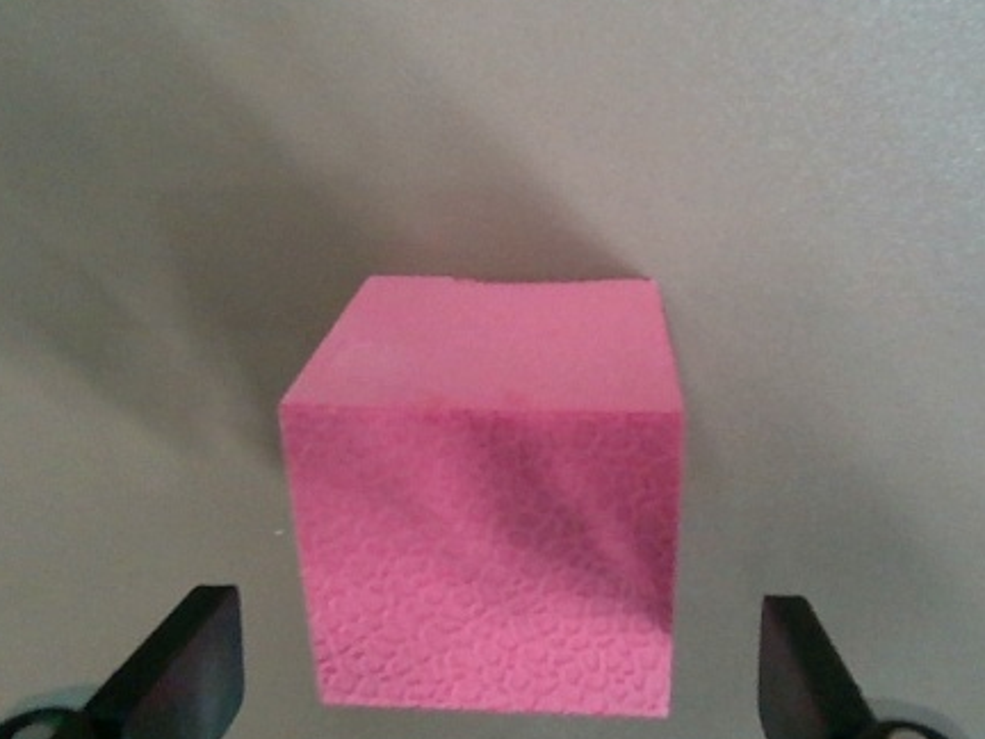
- Quick check: width of the bright pink block @ <484, 432> (inches)?
- 2.3in
